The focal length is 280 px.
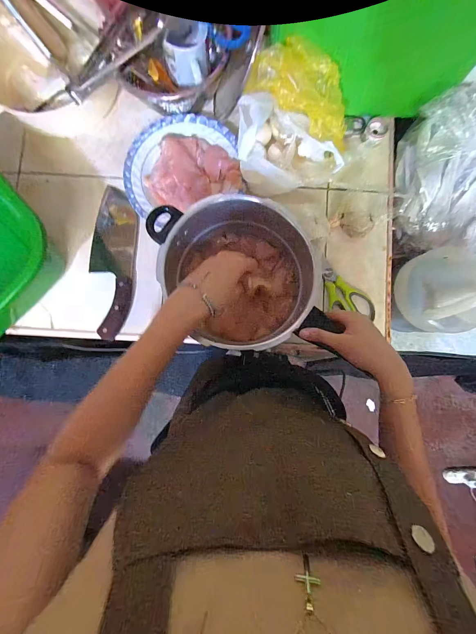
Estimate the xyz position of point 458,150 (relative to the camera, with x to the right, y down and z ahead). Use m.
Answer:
(0.358, -0.269, 0.453)

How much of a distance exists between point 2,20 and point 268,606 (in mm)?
811

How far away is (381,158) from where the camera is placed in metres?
0.52

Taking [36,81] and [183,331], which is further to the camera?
[36,81]

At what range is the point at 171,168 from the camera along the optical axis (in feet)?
1.64

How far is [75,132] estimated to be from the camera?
1.731ft

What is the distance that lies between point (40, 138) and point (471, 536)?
2109 millimetres

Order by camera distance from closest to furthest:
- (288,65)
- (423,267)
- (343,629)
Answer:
(343,629) < (288,65) < (423,267)

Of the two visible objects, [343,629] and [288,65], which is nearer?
[343,629]

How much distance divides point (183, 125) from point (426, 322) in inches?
21.97

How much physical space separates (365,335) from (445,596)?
253 millimetres

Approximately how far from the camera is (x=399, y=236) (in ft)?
1.79

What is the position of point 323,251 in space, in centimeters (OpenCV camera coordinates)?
(15.7, -12.1, 51.2)

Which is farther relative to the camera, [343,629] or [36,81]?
[36,81]

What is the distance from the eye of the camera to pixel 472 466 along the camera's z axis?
1297mm

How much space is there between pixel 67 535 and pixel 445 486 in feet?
5.54

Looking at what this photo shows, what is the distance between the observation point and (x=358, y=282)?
0.52 meters

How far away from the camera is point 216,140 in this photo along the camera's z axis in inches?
20.58

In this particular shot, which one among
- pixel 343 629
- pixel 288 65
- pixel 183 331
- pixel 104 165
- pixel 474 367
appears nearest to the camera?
pixel 343 629

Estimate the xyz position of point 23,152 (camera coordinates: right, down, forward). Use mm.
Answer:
(-406, -313, 530)

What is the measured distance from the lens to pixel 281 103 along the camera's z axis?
42.9cm

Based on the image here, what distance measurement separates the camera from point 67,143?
52.9 centimetres

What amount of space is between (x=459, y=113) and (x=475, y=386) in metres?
1.29
